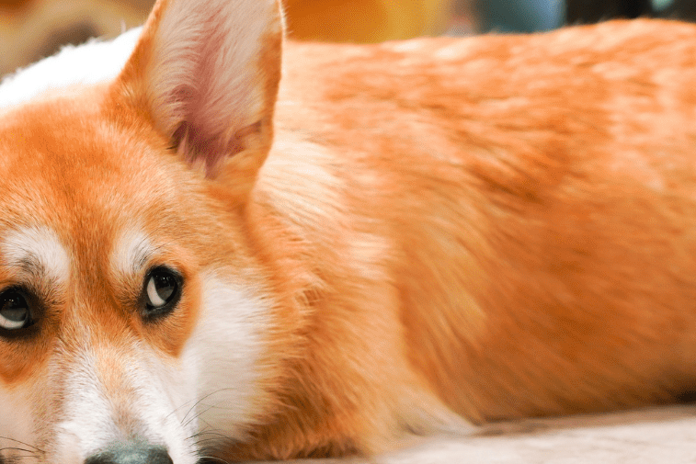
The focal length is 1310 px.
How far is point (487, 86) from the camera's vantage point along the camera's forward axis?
2008mm

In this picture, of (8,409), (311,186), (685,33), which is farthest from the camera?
(685,33)

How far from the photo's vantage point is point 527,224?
1899mm

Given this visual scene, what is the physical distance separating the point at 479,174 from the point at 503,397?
0.33m

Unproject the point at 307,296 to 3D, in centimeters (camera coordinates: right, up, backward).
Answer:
(-5, -8, -171)

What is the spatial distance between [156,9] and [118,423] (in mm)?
492

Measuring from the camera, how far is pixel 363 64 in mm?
1999

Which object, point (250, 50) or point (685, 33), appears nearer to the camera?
point (250, 50)

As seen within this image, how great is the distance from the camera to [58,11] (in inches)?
179

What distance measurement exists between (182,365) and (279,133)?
42cm

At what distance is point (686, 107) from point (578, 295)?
38 centimetres

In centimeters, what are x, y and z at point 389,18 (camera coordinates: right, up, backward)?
(14, 74, -449)

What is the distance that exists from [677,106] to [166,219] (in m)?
0.90

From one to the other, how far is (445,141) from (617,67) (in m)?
0.35

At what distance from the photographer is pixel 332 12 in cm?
441

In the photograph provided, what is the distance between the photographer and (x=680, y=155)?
200 centimetres

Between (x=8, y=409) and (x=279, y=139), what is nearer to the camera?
(x=8, y=409)

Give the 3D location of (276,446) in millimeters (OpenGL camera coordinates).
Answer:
(-93, -278, -1726)

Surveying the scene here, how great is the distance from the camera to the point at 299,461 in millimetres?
1726

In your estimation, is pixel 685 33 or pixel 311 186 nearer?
pixel 311 186

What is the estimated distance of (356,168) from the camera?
1846 mm

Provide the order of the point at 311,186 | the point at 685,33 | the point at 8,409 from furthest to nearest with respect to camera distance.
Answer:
the point at 685,33, the point at 311,186, the point at 8,409

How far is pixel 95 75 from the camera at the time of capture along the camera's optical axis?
1789 millimetres
